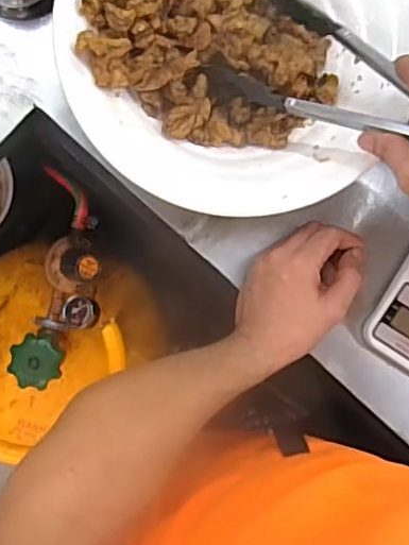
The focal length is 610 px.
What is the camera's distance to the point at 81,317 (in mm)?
729

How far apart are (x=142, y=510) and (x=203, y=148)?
28.7 cm

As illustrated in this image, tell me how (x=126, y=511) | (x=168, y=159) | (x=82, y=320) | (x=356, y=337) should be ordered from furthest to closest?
(x=82, y=320), (x=356, y=337), (x=168, y=159), (x=126, y=511)

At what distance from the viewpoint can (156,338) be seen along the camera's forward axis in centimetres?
84.9

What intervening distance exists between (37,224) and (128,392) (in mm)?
609

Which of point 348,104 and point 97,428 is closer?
point 97,428

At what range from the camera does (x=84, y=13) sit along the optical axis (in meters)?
0.47

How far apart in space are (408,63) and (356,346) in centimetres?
24.7

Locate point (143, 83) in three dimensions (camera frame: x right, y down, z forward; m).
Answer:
(-0.050, -0.157, 0.493)

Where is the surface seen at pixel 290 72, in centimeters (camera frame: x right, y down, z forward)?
(7.1, -16.5, 50.3)

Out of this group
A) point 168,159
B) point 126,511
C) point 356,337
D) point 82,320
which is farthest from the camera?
point 82,320

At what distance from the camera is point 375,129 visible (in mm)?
455

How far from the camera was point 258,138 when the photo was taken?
526mm

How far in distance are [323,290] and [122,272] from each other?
1.260 ft

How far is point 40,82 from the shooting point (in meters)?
0.54

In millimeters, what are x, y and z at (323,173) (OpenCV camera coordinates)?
(94, -79, 493)

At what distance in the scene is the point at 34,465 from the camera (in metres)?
0.37

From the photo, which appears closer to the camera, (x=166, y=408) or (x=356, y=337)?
(x=166, y=408)

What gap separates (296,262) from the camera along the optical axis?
0.50m

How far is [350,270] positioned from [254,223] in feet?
0.31

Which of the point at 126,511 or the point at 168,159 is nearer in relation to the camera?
the point at 126,511

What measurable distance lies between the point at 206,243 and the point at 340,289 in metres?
0.12

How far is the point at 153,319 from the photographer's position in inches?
33.39
